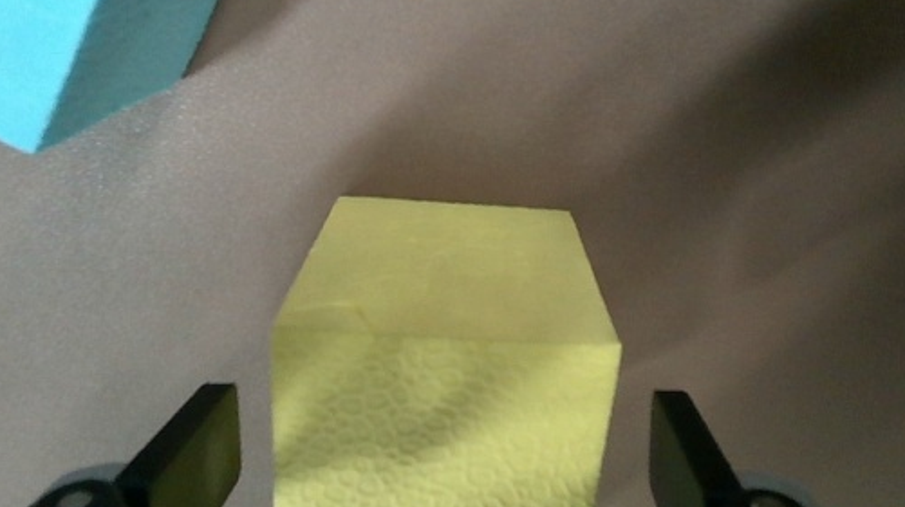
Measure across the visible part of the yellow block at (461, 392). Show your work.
True size ≈ 5.9 cm
Edge pixels: (273, 392), (613, 392)
Size in the image = 613 - 273 = 340 px
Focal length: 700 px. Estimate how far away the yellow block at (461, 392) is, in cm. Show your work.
Depth = focal length · true size / size in the image = 700 · 5.9 / 340 = 12.1 cm
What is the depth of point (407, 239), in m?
0.156
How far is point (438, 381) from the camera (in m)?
0.121
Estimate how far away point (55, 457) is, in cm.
19.9
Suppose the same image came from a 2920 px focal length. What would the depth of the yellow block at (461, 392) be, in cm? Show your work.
Depth = focal length · true size / size in the image = 2920 · 5.9 / 340 = 50.7 cm
